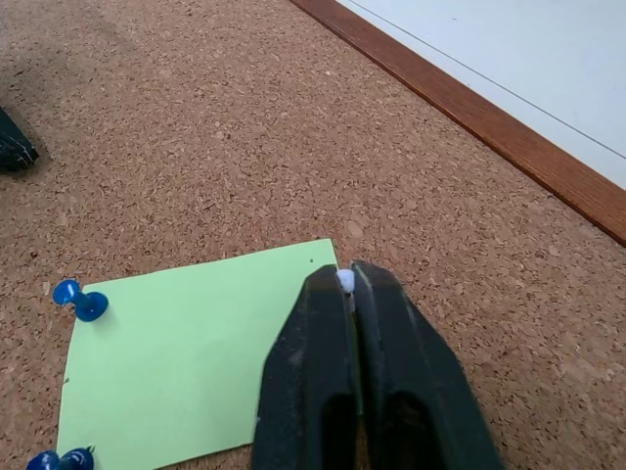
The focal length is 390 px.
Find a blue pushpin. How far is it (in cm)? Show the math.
Location: (90, 305)
Endpoints: (55, 288), (103, 312)
Span in pixels = √((103 - 55)² + (312 - 288)²) = 54 px
Actual span ≈ 1.4 cm
Depth = focal length × actual span / span in pixels = 390 × 1.4 / 54 = 10.1 cm
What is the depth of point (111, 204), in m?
0.131
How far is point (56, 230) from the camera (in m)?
0.125
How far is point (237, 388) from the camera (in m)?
0.095
